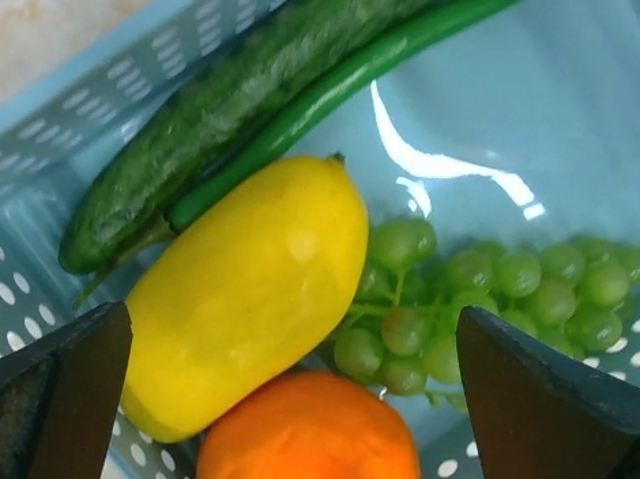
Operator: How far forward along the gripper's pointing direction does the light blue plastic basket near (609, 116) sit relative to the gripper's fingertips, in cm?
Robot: Approximately 12.7 centimeters.
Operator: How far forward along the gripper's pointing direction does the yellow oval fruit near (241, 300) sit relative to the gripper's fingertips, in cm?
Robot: Approximately 2.7 centimeters.
